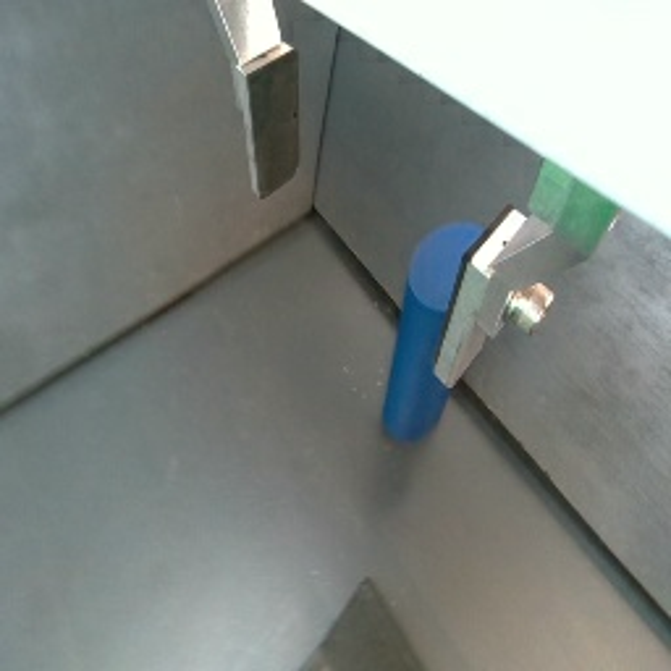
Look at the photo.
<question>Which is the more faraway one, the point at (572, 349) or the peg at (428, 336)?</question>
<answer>The point at (572, 349).</answer>
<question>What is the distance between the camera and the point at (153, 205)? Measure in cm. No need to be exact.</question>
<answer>About 30 cm.</answer>
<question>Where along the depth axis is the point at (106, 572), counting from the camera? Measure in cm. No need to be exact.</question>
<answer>About 23 cm.</answer>
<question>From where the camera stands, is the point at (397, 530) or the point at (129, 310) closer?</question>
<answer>The point at (397, 530).</answer>
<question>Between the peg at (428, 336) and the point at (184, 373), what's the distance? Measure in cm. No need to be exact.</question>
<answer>About 17 cm.</answer>
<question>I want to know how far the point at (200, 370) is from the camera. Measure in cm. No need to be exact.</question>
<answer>About 29 cm.</answer>
